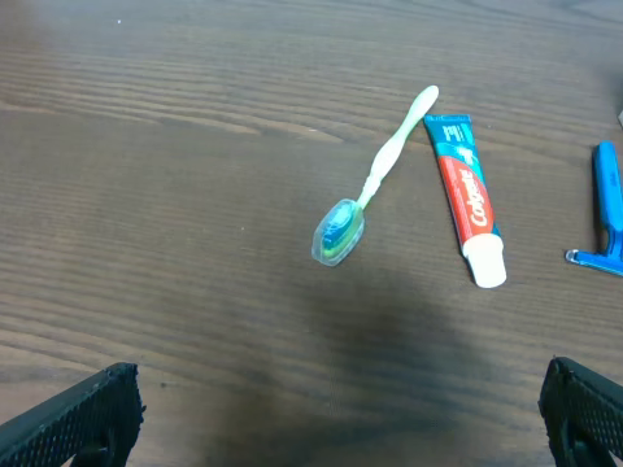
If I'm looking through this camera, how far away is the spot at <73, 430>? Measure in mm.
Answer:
78
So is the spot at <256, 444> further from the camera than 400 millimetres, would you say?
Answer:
no
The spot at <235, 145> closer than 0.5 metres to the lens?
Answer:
yes
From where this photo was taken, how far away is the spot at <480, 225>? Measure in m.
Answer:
0.230
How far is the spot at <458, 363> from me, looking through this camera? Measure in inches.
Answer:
8.1
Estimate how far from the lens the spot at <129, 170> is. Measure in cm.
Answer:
29.0
